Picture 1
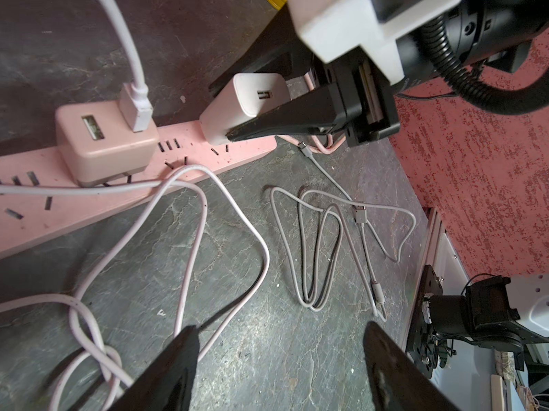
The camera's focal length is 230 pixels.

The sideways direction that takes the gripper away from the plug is right.
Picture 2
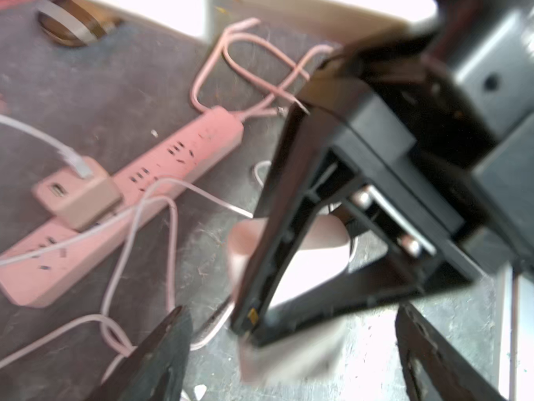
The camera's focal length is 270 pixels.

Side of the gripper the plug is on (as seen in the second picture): left
